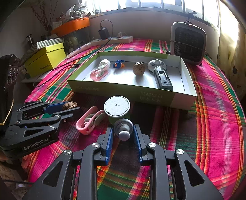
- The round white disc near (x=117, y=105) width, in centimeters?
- Around 3.4 centimeters
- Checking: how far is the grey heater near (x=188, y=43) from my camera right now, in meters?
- Around 0.183 meters
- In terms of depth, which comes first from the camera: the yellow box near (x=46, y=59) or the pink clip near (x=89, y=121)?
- The pink clip
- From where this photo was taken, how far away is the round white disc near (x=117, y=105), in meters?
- Around 0.120 meters
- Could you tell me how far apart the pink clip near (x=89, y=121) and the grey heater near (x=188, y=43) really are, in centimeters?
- Around 31.8 centimeters
